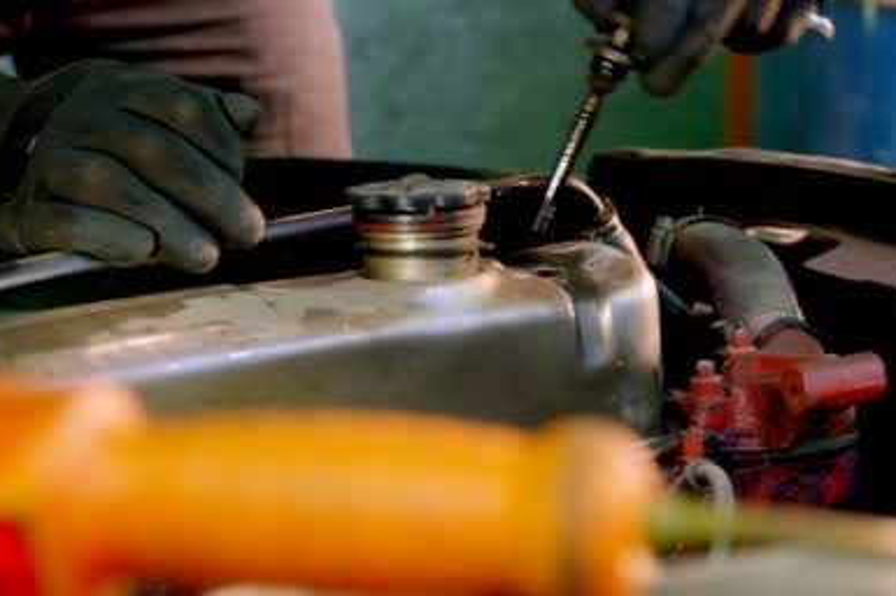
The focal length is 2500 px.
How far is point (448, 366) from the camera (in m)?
1.107
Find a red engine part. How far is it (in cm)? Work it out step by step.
Location: (780, 417)
Edge pixels: (690, 422), (885, 389)
Size in the image = sqrt((885 - 690)^2 + (422 - 389)^2) = 198 px
True size: about 9.1 cm
Distance from the camera = focal length * true size / size in the image = 2500 * 9.1 / 198 = 114.9 cm
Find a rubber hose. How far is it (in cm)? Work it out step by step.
Location: (734, 275)
Edge pixels: (673, 236), (801, 324)
Size in the image = sqrt((801 - 673)^2 + (324 - 236)^2) = 155 px
True size: about 7.8 cm
Distance from the camera = focal length * true size / size in the image = 2500 * 7.8 / 155 = 125.8 cm
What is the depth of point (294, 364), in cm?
107.4
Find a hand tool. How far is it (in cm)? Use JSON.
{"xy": [610, 59], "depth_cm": 129.9}
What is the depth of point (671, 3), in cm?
129.3
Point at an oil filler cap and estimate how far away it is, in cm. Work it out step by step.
Location: (417, 196)
Edge pixels: (347, 196), (489, 192)
Size in the image = sqrt((489 - 347)^2 + (196 - 192)^2) = 142 px
True size: about 6.5 cm
Distance from the camera = focal length * true size / size in the image = 2500 * 6.5 / 142 = 114.4 cm
